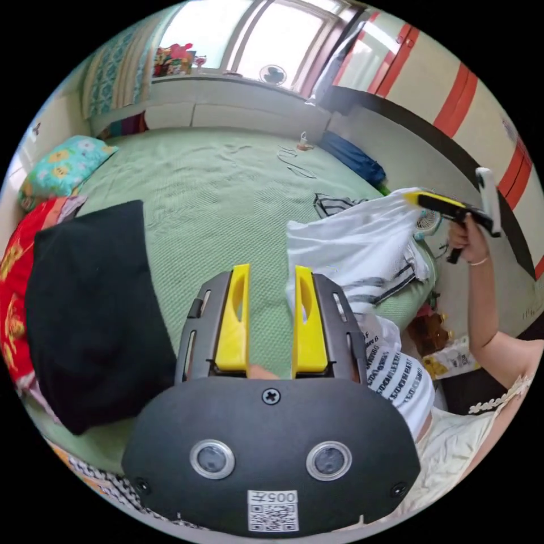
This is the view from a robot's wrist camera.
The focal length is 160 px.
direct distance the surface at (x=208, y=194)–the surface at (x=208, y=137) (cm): 78.7
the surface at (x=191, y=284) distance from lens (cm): 26.8
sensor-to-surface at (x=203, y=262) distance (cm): 29.8
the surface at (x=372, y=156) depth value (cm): 111.4
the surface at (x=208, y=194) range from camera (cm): 41.1
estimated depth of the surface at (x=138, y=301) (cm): 17.2
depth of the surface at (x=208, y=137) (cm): 76.0
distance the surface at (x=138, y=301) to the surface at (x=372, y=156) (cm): 188.9
